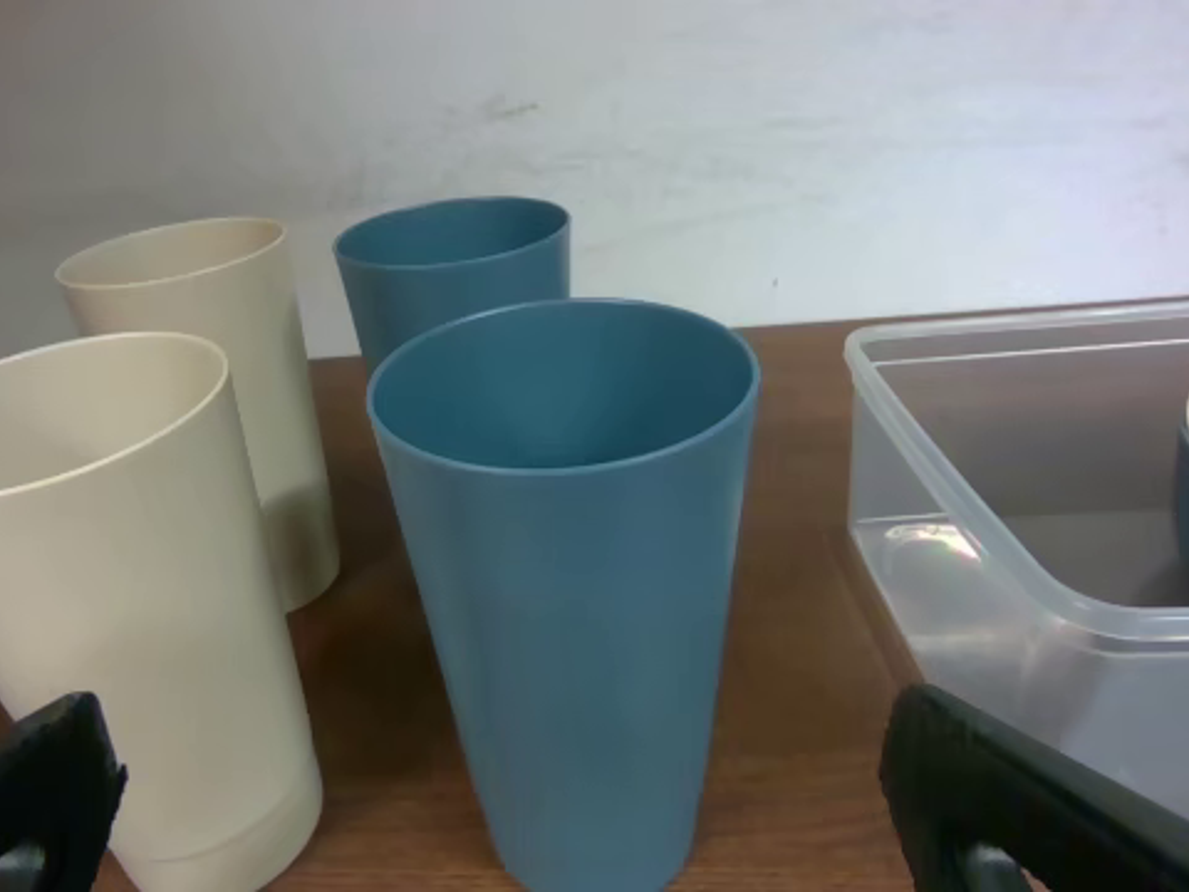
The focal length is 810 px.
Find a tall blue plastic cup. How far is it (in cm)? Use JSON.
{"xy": [447, 273], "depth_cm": 28.2}
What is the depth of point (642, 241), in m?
0.59
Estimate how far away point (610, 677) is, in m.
0.19
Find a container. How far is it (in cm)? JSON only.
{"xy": [1014, 407], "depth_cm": 35.4}
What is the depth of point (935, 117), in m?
0.54
